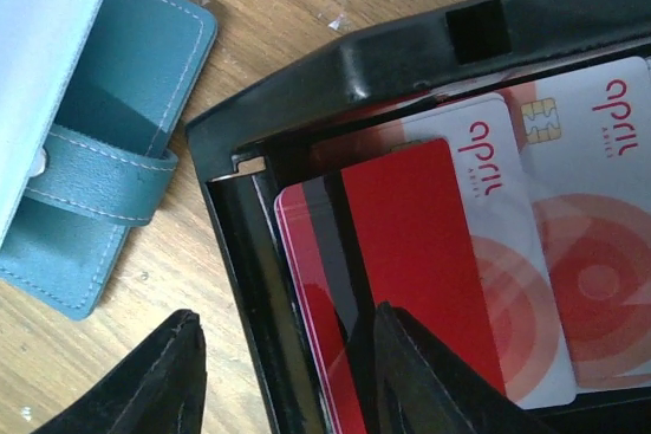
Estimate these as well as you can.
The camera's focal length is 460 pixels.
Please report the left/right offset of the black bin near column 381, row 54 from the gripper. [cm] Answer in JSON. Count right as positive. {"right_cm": 1}
